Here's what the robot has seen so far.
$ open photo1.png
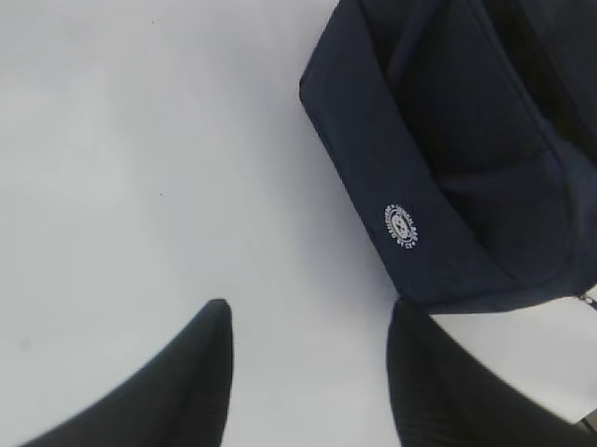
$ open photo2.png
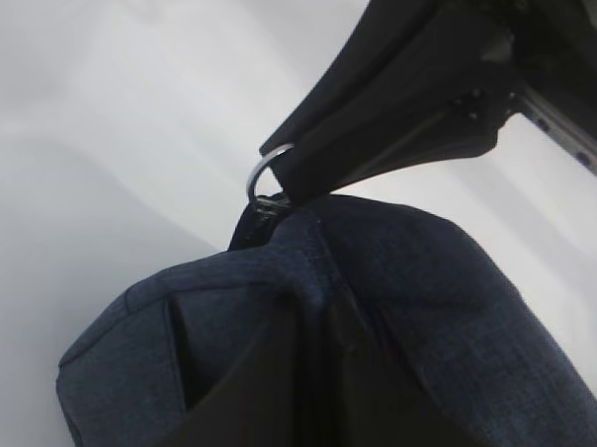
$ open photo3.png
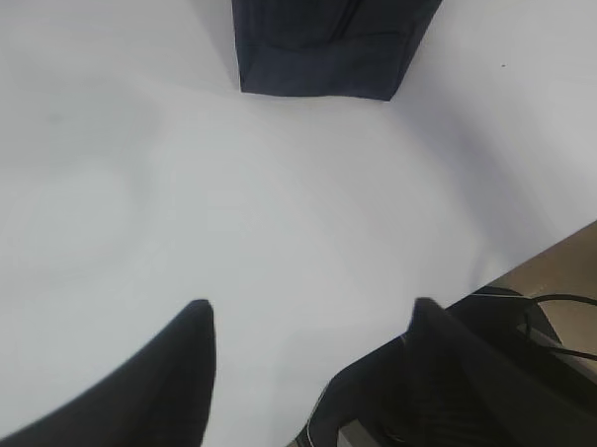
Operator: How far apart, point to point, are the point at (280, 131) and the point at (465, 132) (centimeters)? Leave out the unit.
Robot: 14.9
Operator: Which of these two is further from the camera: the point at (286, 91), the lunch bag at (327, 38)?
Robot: point at (286, 91)
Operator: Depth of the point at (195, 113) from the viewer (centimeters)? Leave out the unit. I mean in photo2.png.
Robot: 31.6
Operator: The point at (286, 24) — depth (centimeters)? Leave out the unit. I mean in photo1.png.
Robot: 42.2
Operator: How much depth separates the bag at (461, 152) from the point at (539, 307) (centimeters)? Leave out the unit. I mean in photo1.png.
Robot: 17.6
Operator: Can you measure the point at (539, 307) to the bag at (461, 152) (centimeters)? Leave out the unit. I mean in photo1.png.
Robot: 24.4
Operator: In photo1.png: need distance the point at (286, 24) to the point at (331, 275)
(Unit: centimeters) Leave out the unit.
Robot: 22.2
